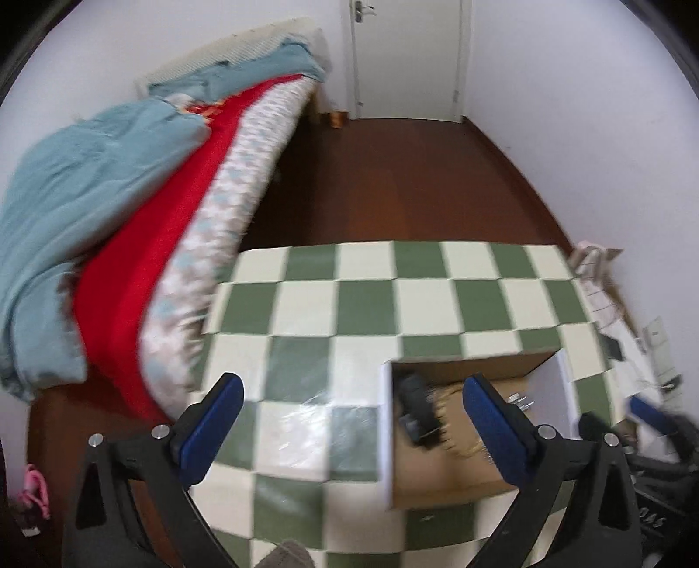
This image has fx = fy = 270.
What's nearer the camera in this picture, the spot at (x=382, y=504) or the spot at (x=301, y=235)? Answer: Measured from the camera, the closer of the spot at (x=382, y=504) and the spot at (x=301, y=235) is the spot at (x=382, y=504).
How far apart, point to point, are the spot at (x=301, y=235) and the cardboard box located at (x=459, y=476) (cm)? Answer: The spot at (x=301, y=235) and the cardboard box located at (x=459, y=476) are 96.7 cm apart.
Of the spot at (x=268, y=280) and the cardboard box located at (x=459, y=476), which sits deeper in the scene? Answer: Of the spot at (x=268, y=280) and the cardboard box located at (x=459, y=476), the one with the larger depth is the spot at (x=268, y=280).
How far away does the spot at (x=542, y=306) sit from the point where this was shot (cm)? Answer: As far as I can tell, the spot at (x=542, y=306) is 30.0 cm from the camera.
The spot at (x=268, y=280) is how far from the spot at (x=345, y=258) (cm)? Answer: Taking depth into account, the spot at (x=345, y=258) and the spot at (x=268, y=280) are 10.9 cm apart.
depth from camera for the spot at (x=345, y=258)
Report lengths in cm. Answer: Seen from the camera, the spot at (x=345, y=258) lies at a depth of 36.2 cm.
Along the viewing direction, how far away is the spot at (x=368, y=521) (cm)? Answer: In camera coordinates, the spot at (x=368, y=521) has a depth of 18.4 cm.
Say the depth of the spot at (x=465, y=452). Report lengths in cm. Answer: In this image, the depth of the spot at (x=465, y=452) is roughly 21.4 cm.
